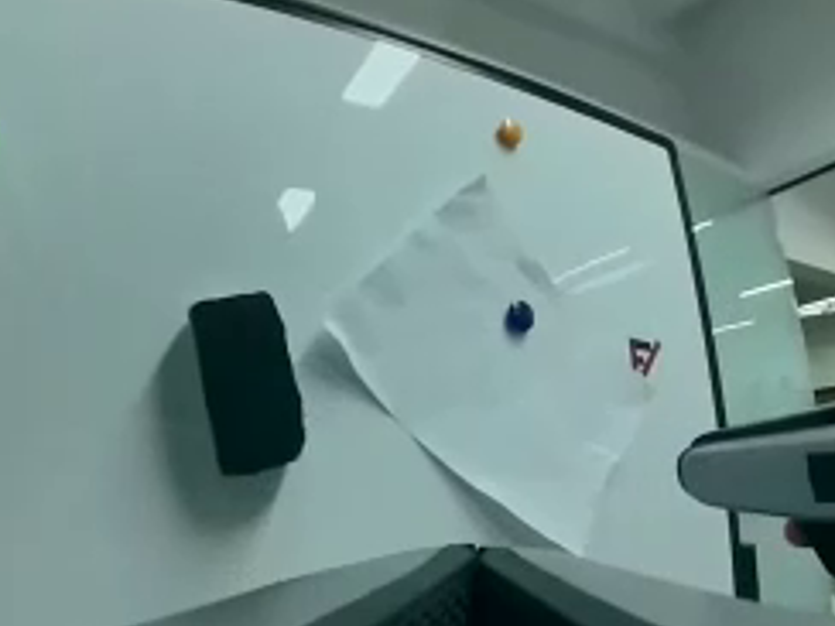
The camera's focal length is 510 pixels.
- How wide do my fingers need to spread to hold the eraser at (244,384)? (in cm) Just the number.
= 5.7
